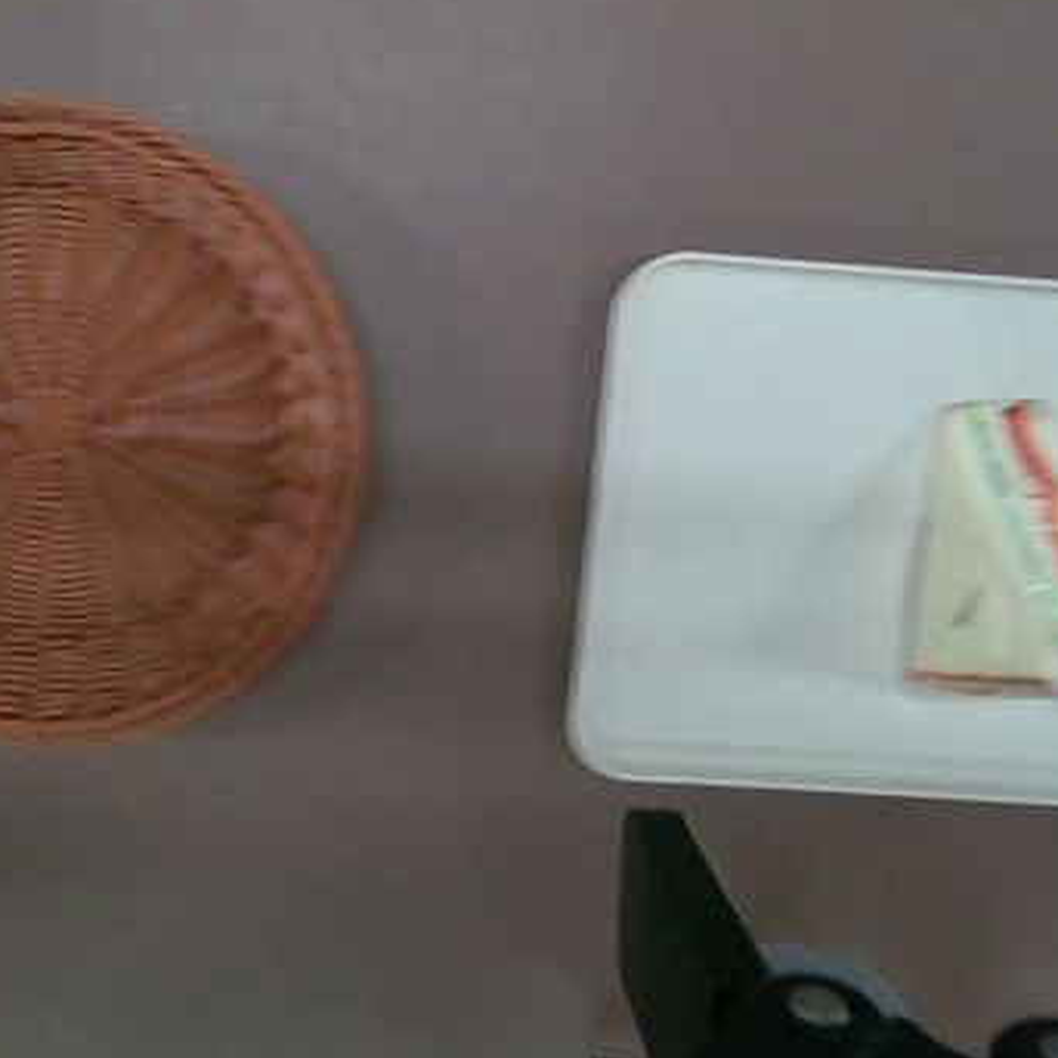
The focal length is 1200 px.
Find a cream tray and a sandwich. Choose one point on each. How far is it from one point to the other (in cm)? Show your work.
Cream tray: at (728, 518), depth ≈ 59.3 cm
Sandwich: at (1013, 561), depth ≈ 57.6 cm
Difference across the image ≈ 13.4 cm
Depth difference = 59.3 − 57.6 = 1.7 cm
Distance = √(difference across the image² + depth difference²) = √(13.4² + 1.7²) = 13.5 cm
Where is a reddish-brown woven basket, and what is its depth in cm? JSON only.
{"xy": [35, 422], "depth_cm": 57.2}
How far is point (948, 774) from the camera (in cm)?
61.8
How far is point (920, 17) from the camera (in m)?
0.55
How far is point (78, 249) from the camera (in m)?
0.56
